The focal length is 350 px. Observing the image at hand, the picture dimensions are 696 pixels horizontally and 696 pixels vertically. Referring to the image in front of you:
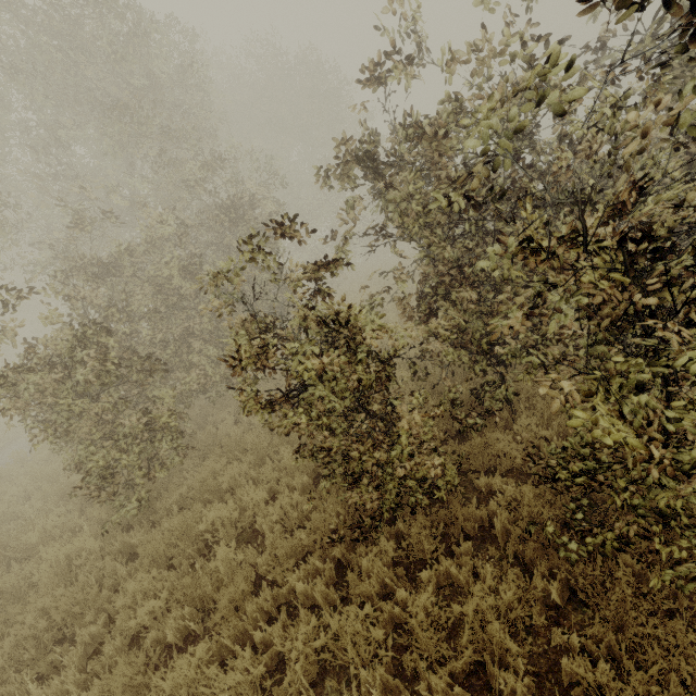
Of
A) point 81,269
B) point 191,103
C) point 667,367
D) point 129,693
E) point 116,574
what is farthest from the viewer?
point 191,103

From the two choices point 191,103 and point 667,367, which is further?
point 191,103

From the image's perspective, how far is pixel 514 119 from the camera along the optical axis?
5.15ft

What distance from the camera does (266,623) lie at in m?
4.15

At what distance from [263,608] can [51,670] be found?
8.80ft

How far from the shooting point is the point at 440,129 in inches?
156

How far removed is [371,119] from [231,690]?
3070cm

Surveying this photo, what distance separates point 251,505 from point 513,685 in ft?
13.2

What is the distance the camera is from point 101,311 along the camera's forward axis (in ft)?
25.1

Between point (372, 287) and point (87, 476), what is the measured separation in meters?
14.0

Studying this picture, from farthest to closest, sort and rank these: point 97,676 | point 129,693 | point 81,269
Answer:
point 81,269 > point 97,676 > point 129,693

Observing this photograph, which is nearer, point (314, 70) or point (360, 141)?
point (360, 141)

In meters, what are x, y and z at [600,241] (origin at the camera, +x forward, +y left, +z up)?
(1.94, -1.41, 0.59)

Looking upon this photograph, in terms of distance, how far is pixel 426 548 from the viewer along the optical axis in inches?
155

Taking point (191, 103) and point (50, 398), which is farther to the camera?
point (191, 103)

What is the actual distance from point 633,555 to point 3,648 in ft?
25.3

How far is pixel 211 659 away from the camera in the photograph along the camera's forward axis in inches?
152

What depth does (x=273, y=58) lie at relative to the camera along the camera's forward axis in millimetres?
21266

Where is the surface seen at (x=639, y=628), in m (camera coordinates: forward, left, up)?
(2.73, -2.29, -2.19)

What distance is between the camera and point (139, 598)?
450 cm

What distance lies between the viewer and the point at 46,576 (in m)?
5.09

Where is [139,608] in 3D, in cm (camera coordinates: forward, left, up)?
(443, 265, -332)

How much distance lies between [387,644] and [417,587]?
74 cm
